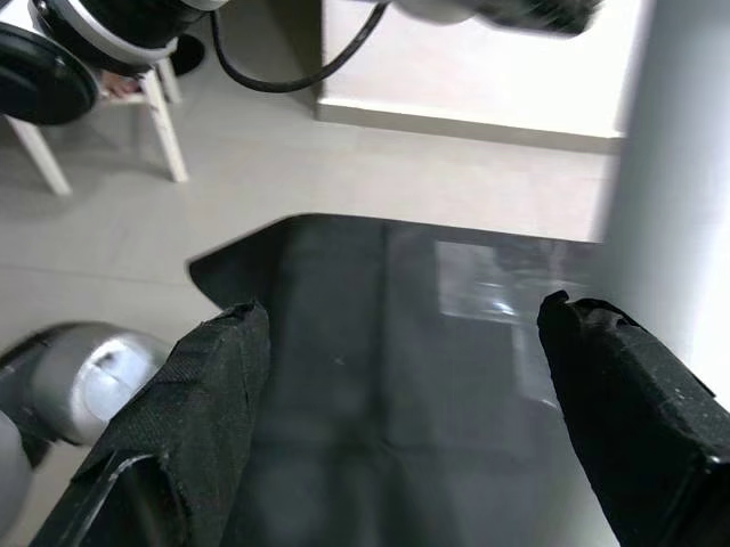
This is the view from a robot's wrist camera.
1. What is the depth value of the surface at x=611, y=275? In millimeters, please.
Around 100 mm.
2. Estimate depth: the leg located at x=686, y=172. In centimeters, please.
It's about 9.1 cm away.
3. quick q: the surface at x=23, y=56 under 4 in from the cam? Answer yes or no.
no
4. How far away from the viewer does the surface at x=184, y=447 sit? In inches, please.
The camera is 2.4 in from the surface at x=184, y=447.
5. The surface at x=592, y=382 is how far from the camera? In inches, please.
It's roughly 3.1 in from the lens.
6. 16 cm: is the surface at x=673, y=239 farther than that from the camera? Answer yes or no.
no
